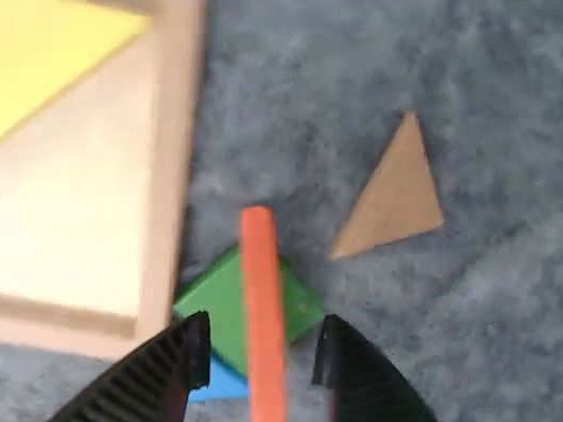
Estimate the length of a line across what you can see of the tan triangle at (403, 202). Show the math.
Real size ~ 2.6 cm
Opposite edges: (367, 183), (442, 224)
Size in pixels = sqrt((442 - 367)**2 + (224 - 183)**2) = 85 px
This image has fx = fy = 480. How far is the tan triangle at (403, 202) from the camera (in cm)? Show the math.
Depth = focal length * real size / size in pixels = 480 * 2.6 / 85 = 14.7 cm
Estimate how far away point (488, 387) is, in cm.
16.9
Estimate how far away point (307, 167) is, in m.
0.144
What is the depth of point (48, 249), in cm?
15.6
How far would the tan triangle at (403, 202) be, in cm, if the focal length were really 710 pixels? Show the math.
Depth = focal length * real size / size in pixels = 710 * 2.6 / 85 = 21.7 cm
